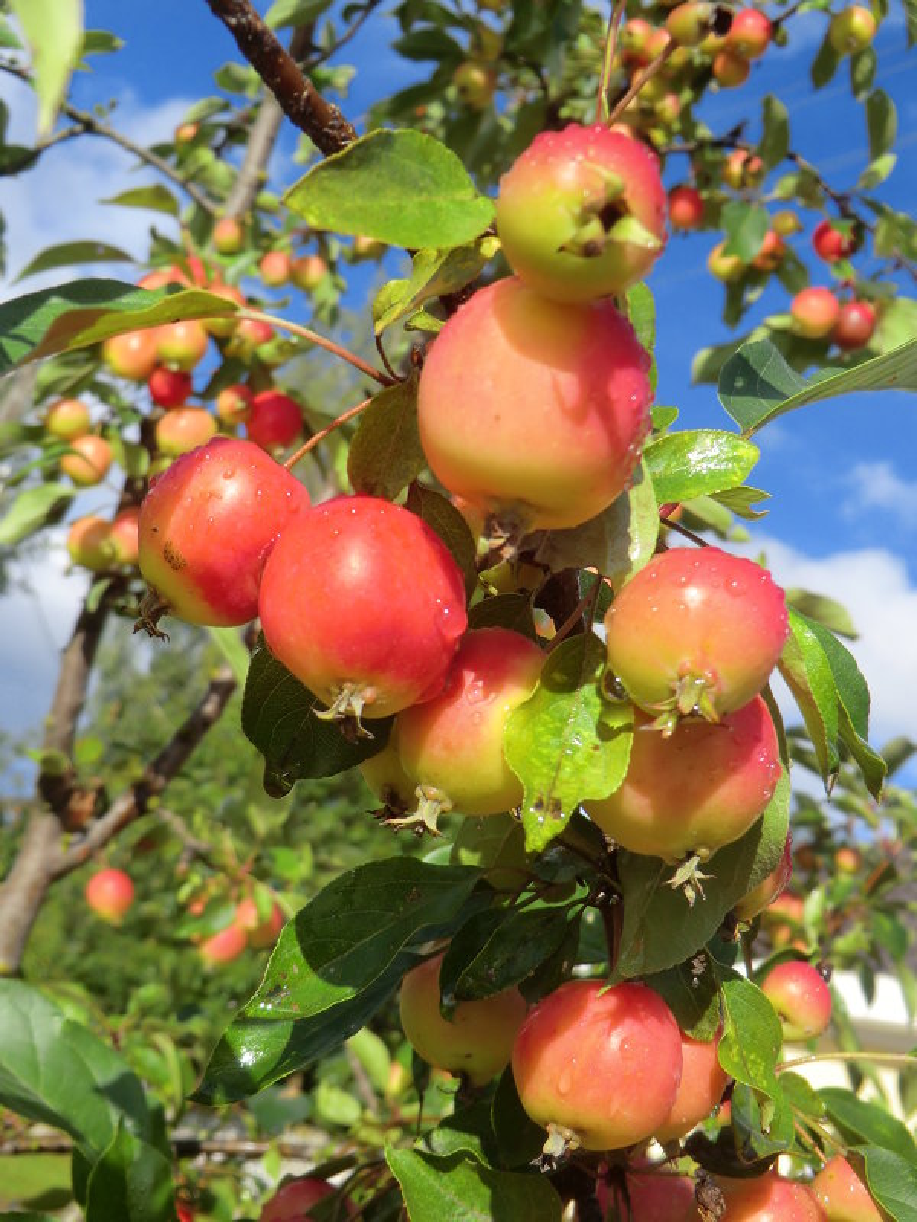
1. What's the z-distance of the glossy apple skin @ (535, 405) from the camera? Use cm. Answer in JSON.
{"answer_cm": 33.4}
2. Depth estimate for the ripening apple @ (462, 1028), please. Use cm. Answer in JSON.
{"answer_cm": 43.0}
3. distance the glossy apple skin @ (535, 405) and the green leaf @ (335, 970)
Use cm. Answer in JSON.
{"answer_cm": 14.5}
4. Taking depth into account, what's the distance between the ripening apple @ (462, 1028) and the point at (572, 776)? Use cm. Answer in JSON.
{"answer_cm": 11.1}
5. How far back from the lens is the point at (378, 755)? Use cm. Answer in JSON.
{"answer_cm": 40.3}
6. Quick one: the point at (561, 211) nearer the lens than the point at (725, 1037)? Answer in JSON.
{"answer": true}
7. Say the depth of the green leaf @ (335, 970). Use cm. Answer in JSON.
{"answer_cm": 40.0}
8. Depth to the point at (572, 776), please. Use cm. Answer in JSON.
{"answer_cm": 34.7}
